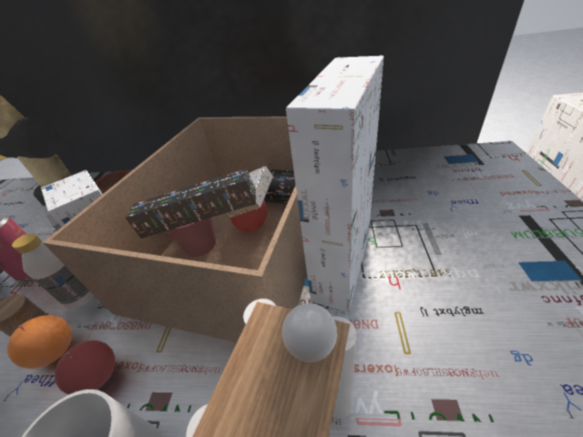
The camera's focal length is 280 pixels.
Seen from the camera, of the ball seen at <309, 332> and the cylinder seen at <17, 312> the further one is the cylinder.
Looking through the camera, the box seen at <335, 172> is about 27 cm away.
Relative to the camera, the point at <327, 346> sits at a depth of 19 cm.
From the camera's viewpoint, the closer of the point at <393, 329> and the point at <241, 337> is the point at <241, 337>.
